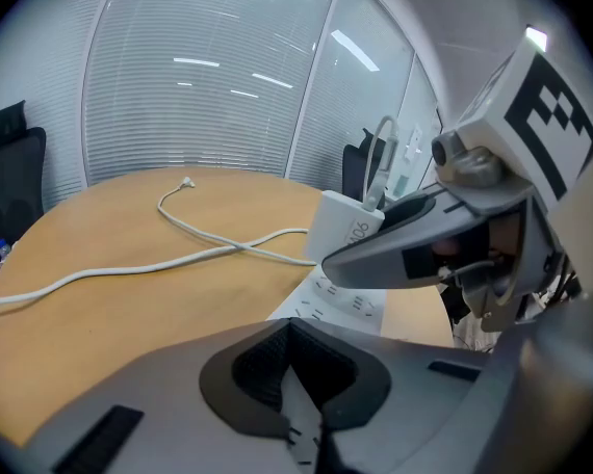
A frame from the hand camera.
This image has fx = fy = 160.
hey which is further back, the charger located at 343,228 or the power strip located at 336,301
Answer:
The power strip
